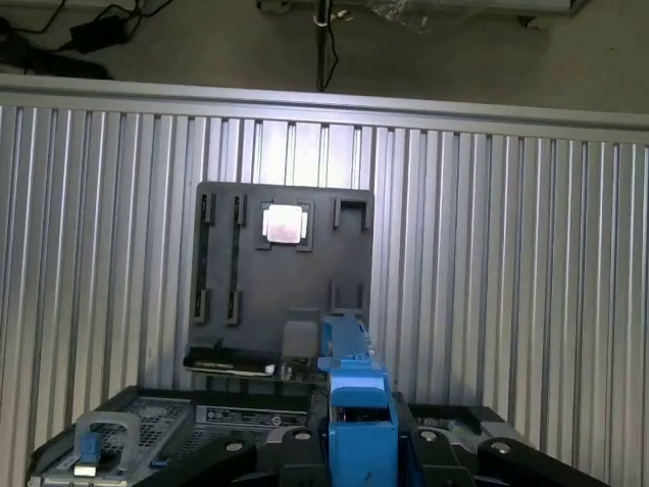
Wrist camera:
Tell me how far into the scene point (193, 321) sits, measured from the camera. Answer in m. 0.44
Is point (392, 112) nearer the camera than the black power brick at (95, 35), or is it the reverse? point (392, 112)
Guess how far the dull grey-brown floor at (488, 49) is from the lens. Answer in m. 1.37
